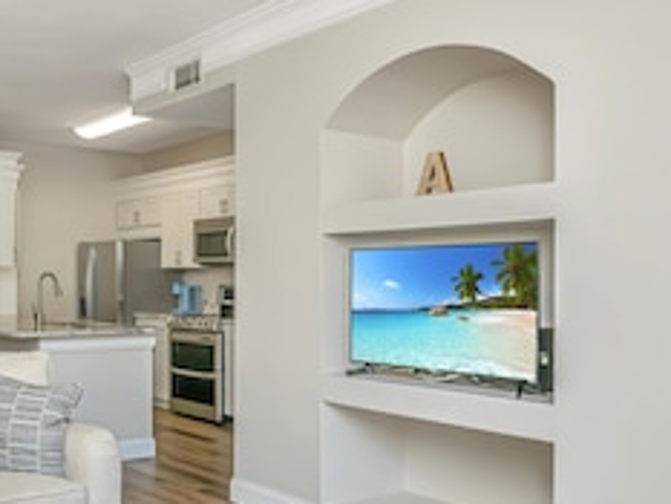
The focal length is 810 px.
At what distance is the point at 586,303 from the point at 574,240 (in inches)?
8.9

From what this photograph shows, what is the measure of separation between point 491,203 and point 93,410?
300 centimetres

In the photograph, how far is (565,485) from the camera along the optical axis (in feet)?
10.2

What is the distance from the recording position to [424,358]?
12.4 feet

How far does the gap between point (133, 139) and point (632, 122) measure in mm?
5317

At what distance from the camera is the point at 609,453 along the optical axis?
9.90 feet

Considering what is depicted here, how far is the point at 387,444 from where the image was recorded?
429 centimetres

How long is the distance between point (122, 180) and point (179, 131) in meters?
1.28

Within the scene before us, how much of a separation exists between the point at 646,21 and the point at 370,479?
7.86 ft

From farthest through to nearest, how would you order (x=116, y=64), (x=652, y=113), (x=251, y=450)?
(x=116, y=64), (x=251, y=450), (x=652, y=113)

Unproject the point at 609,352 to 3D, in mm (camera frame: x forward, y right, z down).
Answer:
(3025, 880, 344)

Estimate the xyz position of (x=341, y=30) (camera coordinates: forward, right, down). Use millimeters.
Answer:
(3886, -9, -1032)

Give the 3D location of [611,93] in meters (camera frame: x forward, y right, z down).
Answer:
(3.03, 0.89, -0.53)

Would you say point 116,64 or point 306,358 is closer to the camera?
point 306,358

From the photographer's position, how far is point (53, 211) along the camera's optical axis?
7690 mm

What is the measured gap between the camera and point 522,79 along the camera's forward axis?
13.0 feet

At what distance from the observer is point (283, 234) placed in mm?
4167

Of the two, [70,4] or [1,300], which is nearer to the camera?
[70,4]

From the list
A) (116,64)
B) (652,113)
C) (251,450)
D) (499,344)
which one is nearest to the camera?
(652,113)

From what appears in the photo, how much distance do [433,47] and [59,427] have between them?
2.19m

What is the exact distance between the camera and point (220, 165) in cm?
700

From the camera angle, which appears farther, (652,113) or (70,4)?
(70,4)

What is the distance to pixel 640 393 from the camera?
9.67 ft
